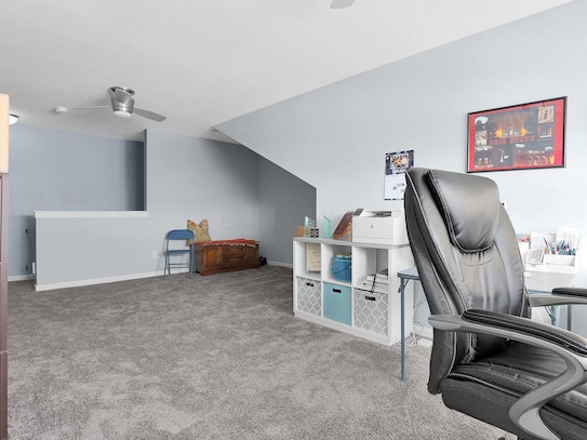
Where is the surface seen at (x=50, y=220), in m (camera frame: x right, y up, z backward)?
(-3.27, 0.00, -4.62)

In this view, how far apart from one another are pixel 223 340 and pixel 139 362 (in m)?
0.64

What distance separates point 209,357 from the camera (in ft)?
8.08

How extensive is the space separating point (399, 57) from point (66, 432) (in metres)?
3.39

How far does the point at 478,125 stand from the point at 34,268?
6.16 metres

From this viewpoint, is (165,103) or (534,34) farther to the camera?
(165,103)

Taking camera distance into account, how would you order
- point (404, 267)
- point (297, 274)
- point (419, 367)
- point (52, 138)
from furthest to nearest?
point (52, 138)
point (297, 274)
point (404, 267)
point (419, 367)

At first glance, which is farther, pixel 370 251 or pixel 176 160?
pixel 176 160

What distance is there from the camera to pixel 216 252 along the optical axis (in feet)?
18.8

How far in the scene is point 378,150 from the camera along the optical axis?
3.21 meters

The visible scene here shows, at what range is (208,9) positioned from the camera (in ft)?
7.57

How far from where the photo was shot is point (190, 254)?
5.91m

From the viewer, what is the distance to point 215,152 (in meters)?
6.36

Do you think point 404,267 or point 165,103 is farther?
point 165,103

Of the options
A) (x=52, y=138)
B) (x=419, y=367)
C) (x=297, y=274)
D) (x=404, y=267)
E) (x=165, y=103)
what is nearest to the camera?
(x=419, y=367)

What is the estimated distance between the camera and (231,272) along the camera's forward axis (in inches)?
227

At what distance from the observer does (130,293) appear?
14.4 ft

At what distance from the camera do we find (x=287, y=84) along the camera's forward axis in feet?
12.0

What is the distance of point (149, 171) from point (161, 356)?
12.3ft

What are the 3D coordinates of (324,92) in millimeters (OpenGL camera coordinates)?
(328, 1346, -3671)

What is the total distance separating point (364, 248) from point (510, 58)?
1.73 metres

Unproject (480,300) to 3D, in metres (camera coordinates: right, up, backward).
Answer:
(0.67, -0.28, -1.25)

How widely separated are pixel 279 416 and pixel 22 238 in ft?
17.9
